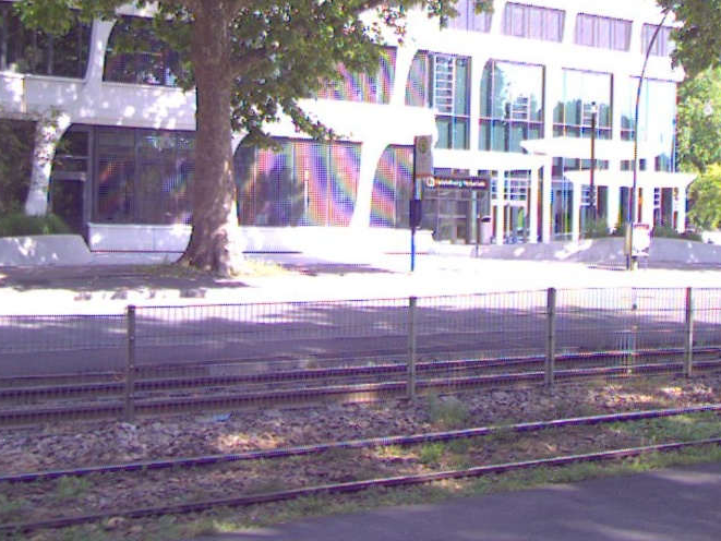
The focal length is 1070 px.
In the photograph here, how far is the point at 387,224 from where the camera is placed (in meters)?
40.3

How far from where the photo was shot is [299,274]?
77.2ft

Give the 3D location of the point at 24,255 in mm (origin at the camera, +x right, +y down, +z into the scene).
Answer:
(-8211, -363, 26086)

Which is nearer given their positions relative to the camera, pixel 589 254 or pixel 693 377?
pixel 693 377

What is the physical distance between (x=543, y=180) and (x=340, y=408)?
61.5m

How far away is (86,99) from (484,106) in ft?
117

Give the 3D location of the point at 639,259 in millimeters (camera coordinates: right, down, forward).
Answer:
(8128, -327, 31450)

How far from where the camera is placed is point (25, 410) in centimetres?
844

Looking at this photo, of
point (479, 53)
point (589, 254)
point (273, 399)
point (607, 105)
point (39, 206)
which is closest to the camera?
point (273, 399)

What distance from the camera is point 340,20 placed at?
2688cm

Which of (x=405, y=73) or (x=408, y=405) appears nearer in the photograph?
(x=408, y=405)

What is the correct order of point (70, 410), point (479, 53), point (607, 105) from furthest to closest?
point (607, 105) > point (479, 53) > point (70, 410)

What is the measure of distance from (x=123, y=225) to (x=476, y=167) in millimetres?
31988

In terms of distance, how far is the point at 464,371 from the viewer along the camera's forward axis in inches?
419

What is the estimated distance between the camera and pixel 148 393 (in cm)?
895

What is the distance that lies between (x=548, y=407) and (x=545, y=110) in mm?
60997

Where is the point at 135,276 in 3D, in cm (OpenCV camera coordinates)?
(-461, 11, 2192)

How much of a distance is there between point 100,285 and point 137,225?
14.9m

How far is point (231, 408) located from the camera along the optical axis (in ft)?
29.8

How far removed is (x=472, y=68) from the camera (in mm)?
64996

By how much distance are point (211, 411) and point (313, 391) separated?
3.58 feet

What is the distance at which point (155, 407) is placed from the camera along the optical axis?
8.96 m

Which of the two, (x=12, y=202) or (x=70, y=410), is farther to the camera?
(x=12, y=202)
